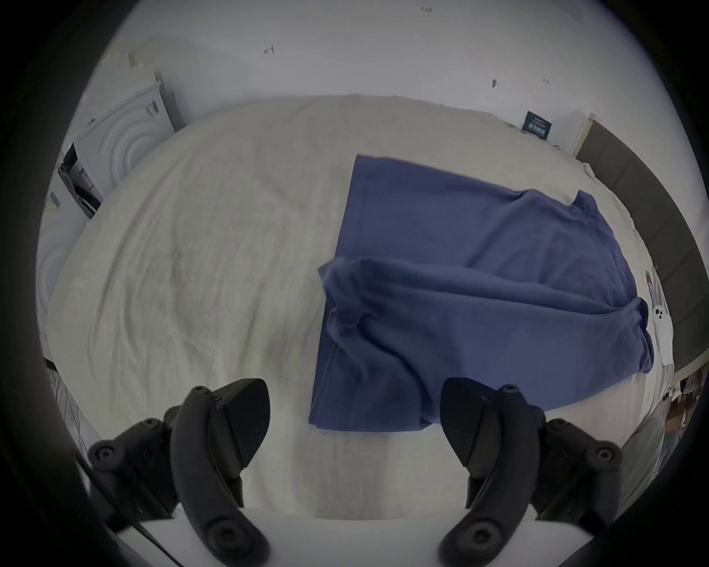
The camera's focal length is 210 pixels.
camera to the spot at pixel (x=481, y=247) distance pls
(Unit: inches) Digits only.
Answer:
7.9
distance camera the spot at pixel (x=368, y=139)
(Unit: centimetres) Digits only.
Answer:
31.5
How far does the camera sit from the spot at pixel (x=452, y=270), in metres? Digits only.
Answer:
0.178
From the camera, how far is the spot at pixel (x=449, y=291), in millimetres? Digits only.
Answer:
168
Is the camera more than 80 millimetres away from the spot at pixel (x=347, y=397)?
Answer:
Yep.
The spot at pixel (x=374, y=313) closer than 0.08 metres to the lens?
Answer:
Nope.
